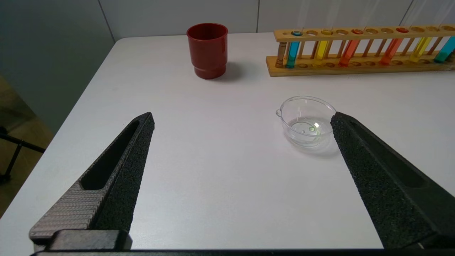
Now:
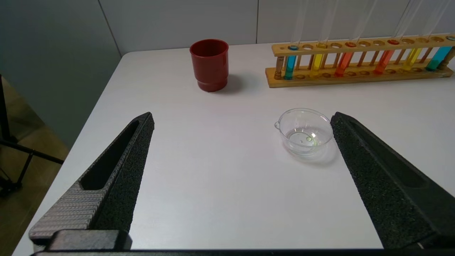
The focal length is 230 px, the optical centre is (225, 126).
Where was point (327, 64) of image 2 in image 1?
[331, 53]
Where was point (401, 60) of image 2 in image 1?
[408, 52]
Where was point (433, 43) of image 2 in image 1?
[443, 32]
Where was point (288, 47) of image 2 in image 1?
[291, 32]
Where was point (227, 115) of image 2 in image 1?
[225, 103]
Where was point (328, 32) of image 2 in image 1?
[332, 22]
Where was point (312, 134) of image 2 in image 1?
[316, 124]
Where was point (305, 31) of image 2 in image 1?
[308, 20]
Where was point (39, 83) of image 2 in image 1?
[27, 69]
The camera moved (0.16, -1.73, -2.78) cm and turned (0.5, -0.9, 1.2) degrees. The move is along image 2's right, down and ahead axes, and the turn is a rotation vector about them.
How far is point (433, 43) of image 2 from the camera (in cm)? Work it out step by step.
Match in image 1: (443, 32)
Lens distortion: small
Corrected for the turn = (443, 32) rotated by (-0.5, 0.9, -1.2) degrees = (447, 28)
Disparity in y = 28 - 43 = -15 px
Pixels from centre = 28 - 126 = -98 px
Depth = (focal length × move down - pixels from centre × move ahead) / disparity = (230 × (-1.73) - (-98) × (-2.78)) / (-15) = (-397.9 - 272.44) / (-15) = -670.34 / (-15) = 44.7 cm
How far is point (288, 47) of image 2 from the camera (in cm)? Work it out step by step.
Match in image 1: (291, 32)
Lens distortion: small
Corrected for the turn = (291, 32) rotated by (-0.5, 0.9, -1.2) degrees = (293, 33)
Disparity in y = 33 - 47 = -14 px
Pixels from centre = 33 - 126 = -93 px
Depth = (focal length × move down - pixels from centre × move ahead) / disparity = (230 × (-1.73) - (-93) × (-2.78)) / (-14) = (-397.9 - 258.54) / (-14) = -656.44 / (-14) = 46.9 cm
